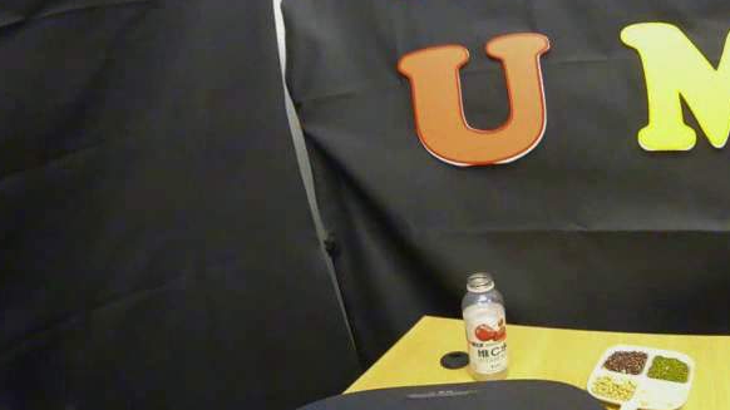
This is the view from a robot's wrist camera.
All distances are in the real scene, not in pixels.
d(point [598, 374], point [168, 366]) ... 32.4 inches
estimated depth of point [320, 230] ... 37.8 inches
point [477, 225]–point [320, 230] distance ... 15.6 inches
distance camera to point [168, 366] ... 28.6 inches
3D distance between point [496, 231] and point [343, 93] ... 18.7 inches
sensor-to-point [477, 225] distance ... 28.5 inches
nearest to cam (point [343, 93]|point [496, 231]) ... point [496, 231]
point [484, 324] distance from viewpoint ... 19.4 inches
